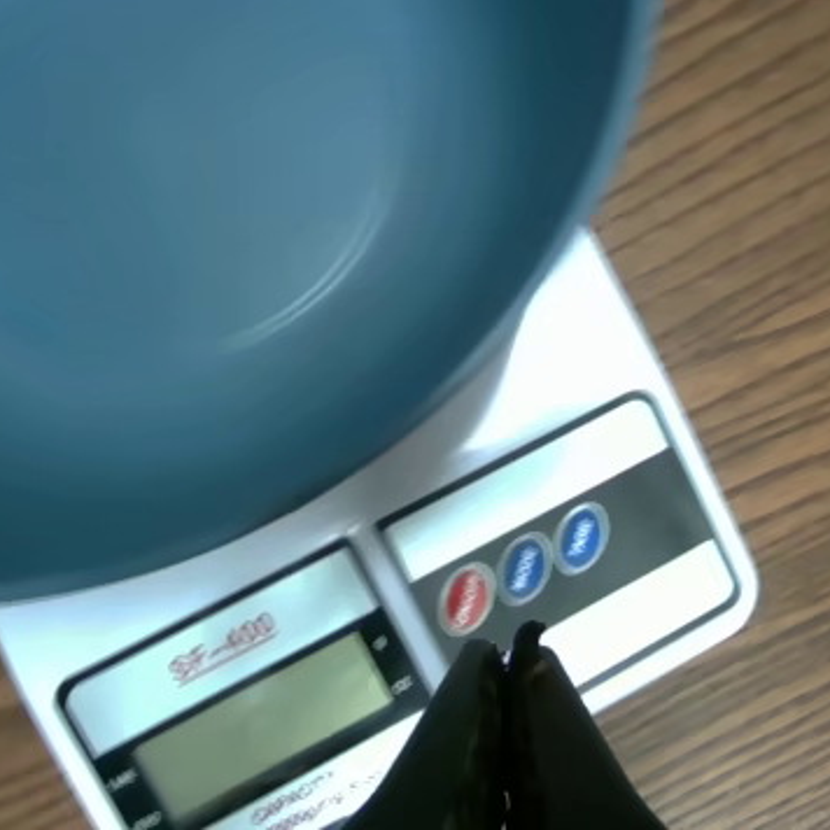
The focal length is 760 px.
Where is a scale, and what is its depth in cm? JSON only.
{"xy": [621, 318], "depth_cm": 17.3}
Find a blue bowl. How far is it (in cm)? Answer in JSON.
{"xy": [169, 248], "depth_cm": 14.8}
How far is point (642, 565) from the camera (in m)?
0.173
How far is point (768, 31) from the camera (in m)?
0.209
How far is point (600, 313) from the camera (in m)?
0.173
